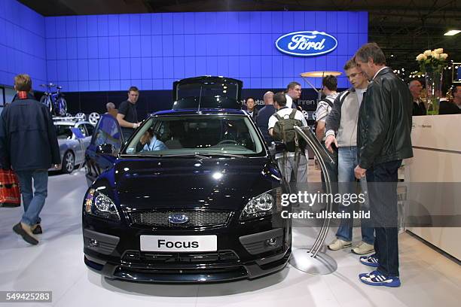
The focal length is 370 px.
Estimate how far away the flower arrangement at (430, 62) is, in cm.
339.1
